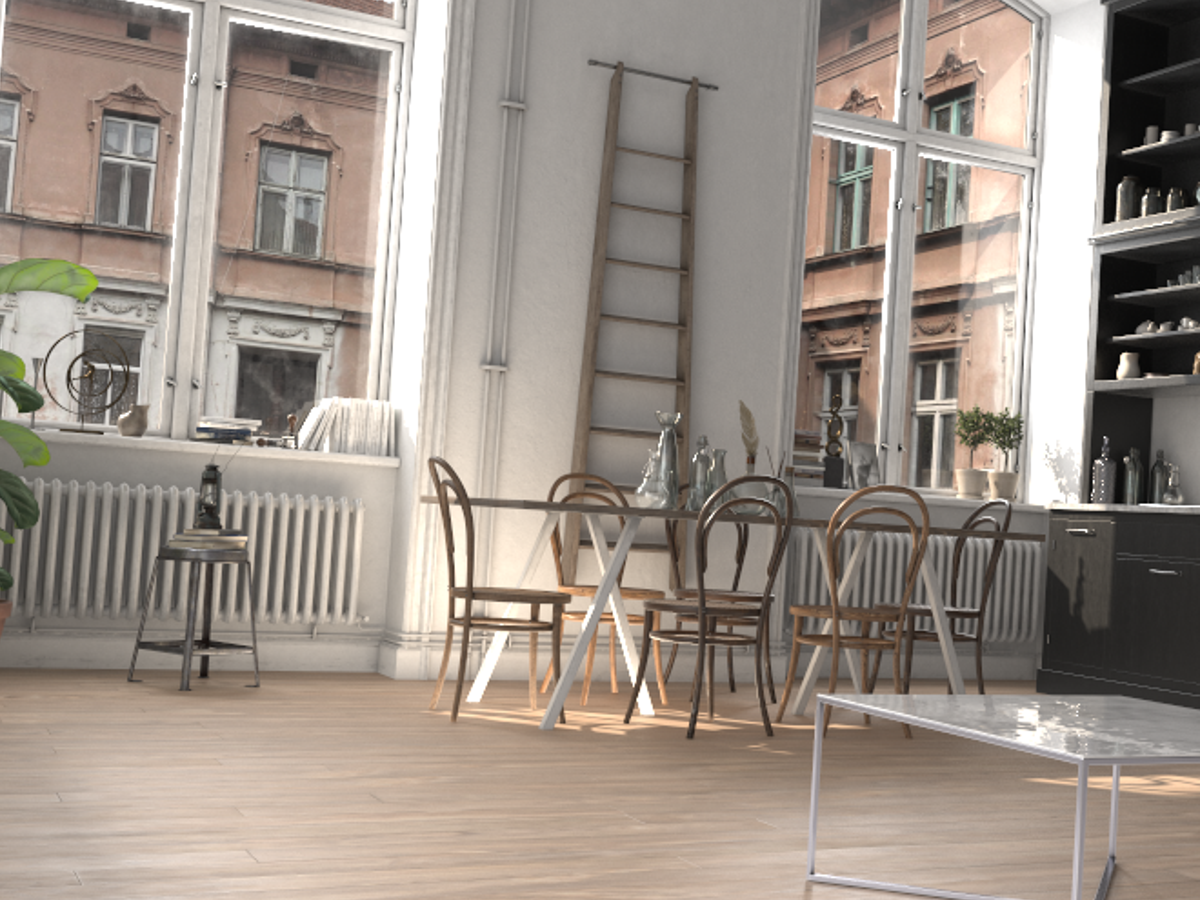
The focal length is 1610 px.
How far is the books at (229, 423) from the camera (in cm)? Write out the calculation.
Edge pixels: (197, 424), (261, 424)
Actual span ≈ 27.4 cm
Span in pixels = 261 - 197 = 64 px
Depth = focal length × actual span / span in pixels = 1610 × 27.4 / 64 = 689.3 cm
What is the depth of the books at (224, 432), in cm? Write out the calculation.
Edge pixels: (196, 431), (251, 434)
Actual span ≈ 23.3 cm
Span in pixels = √((251 - 196)² + (434 - 431)²) = 55 px
Depth = focal length × actual span / span in pixels = 1610 × 23.3 / 55 = 682.1 cm
